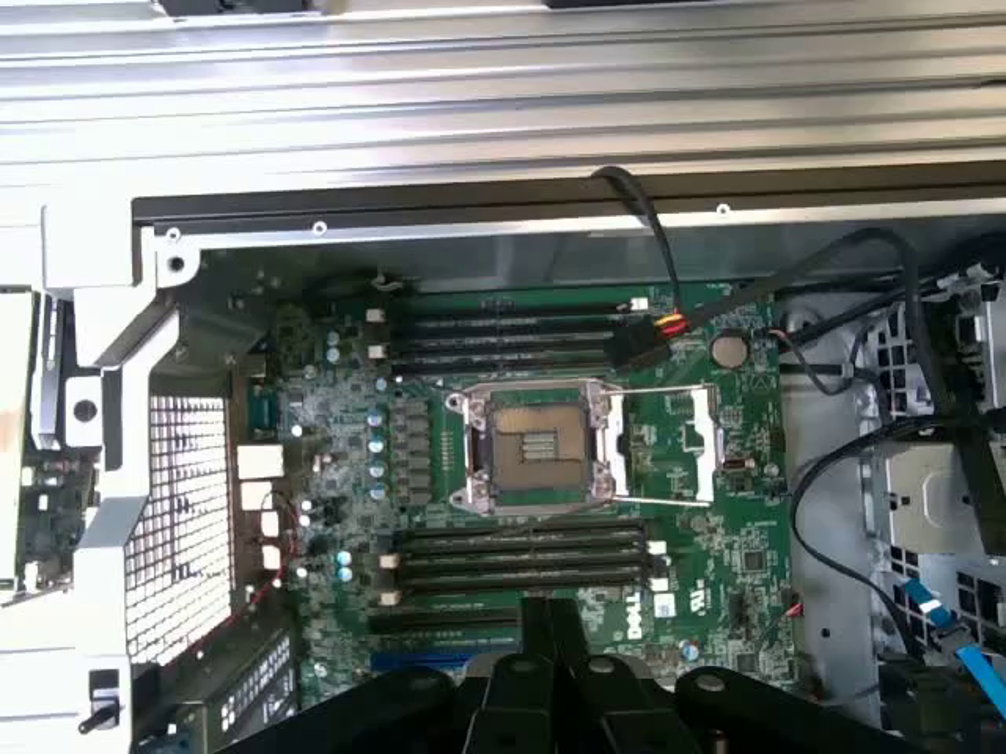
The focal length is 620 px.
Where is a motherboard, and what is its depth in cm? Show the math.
Pixel: (480, 467)
Opposite edges: (291, 499), (783, 479)
Apparent size = sqrt((783 - 291)^2 + (499 - 479)^2) = 492 px
Actual size ≈ 28.4 cm
Depth = focal length * actual size / apparent size = 620 * 28.4 / 492 = 35.8 cm
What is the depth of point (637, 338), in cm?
22.6
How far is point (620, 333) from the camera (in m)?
0.230
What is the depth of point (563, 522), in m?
0.355
